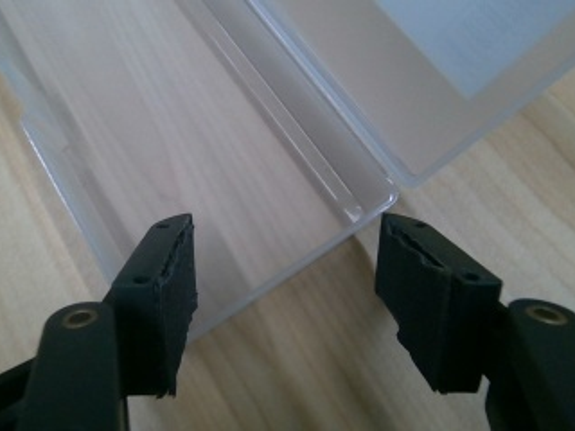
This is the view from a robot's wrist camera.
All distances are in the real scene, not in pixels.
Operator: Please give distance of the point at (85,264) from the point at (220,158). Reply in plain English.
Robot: The actual distance between the point at (85,264) and the point at (220,158) is close to 50 mm.
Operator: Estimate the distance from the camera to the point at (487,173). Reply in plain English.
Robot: The depth of the point at (487,173) is 122 mm.
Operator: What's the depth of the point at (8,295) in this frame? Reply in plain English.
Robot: The z-distance from the camera to the point at (8,295) is 102 mm.
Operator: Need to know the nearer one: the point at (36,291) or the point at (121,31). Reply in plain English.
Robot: Between the point at (36,291) and the point at (121,31), the one more in the foreground is the point at (36,291).
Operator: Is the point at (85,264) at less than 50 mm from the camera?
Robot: No.
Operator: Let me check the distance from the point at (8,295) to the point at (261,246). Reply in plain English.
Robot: The real-world distance between the point at (8,295) and the point at (261,246) is approximately 72 mm.
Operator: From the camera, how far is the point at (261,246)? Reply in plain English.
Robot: From where the picture was taken, the point at (261,246) is about 111 mm away.
